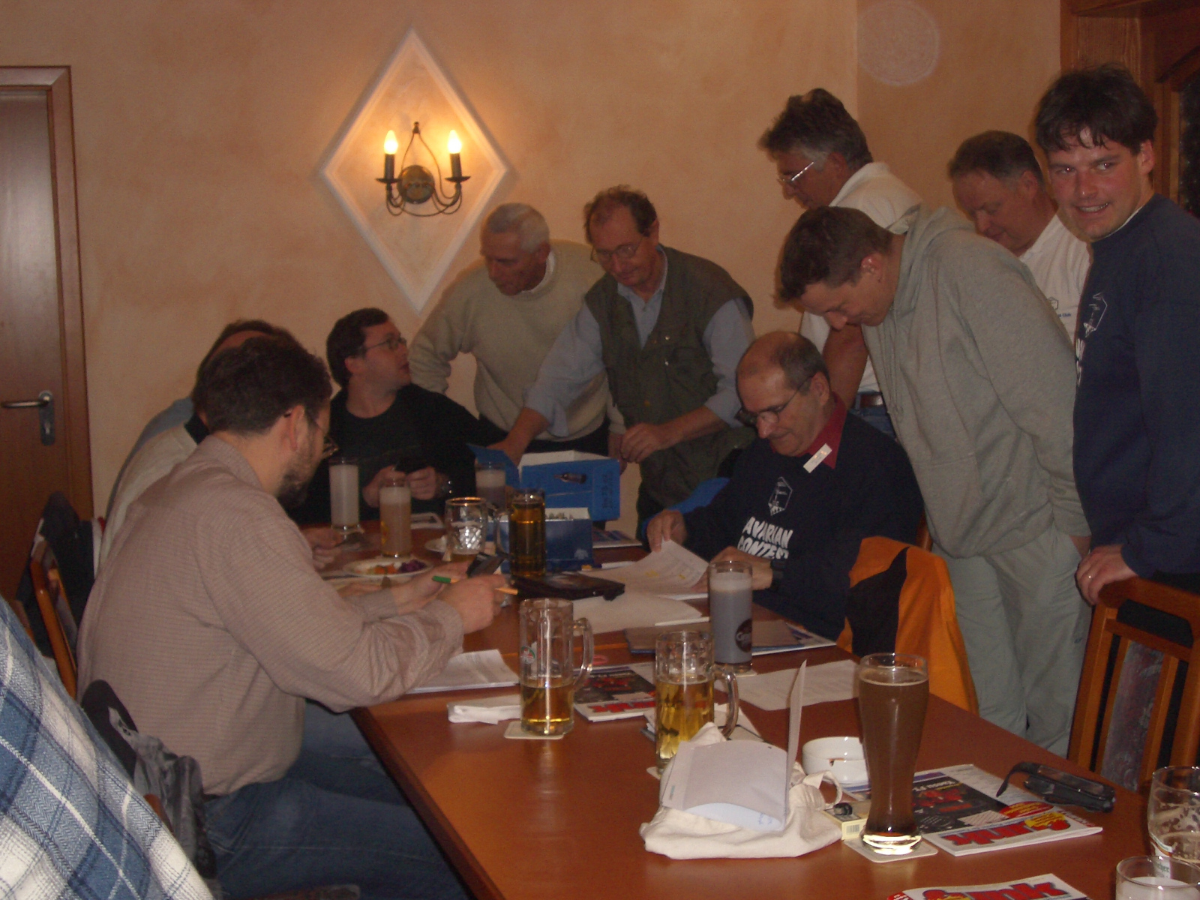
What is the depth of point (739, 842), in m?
2.177
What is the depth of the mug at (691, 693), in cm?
243.8
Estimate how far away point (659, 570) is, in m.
3.822
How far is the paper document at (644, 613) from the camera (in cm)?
350.2
